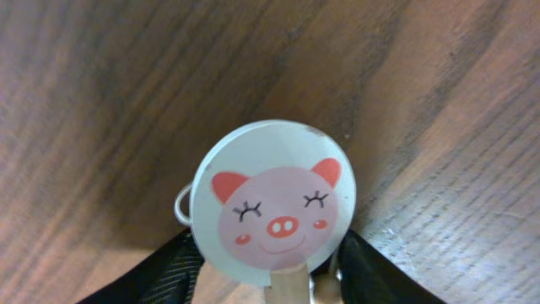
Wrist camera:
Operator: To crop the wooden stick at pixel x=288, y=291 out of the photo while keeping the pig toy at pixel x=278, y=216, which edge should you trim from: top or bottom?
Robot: Bottom.
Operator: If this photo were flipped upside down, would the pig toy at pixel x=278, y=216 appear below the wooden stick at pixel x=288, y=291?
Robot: Yes.
